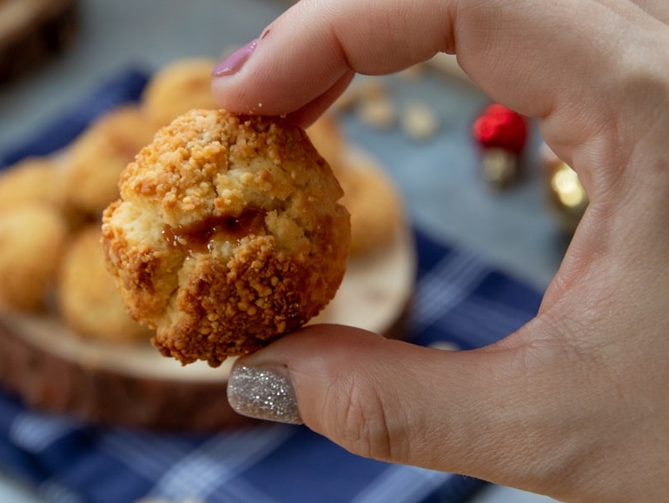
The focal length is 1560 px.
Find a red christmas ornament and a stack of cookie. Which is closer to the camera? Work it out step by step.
Red christmas ornament: at (500, 143), depth ≈ 62.5 cm
Stack of cookie: at (85, 177), depth ≈ 54.4 cm
Comparison: 54.4 < 62.5
Answer: stack of cookie
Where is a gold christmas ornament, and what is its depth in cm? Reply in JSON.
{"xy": [564, 191], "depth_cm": 58.3}
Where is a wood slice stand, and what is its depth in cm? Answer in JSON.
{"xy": [151, 373], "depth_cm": 52.3}
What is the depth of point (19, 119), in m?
0.697
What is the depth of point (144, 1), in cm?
76.6
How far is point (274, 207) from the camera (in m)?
0.376
